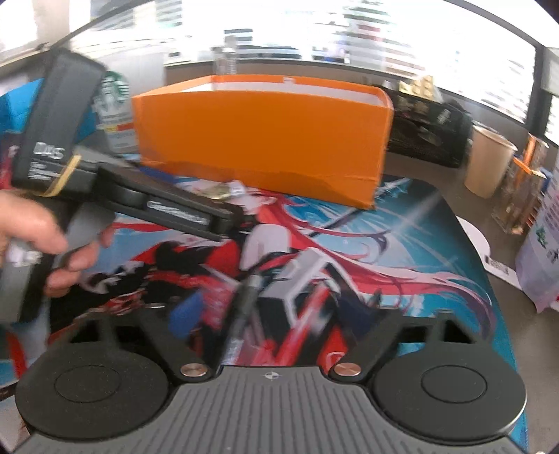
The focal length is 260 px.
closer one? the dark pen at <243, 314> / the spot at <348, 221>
The dark pen at <243, 314> sits closer.
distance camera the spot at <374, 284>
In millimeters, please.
That's 173 millimeters.
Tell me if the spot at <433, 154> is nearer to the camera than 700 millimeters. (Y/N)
Y
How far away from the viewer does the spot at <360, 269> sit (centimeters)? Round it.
Somewhere near 18 centimeters.
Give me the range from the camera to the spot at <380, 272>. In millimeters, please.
182 millimeters from the camera.
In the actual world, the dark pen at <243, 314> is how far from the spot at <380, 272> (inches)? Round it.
I'd say 4 inches.
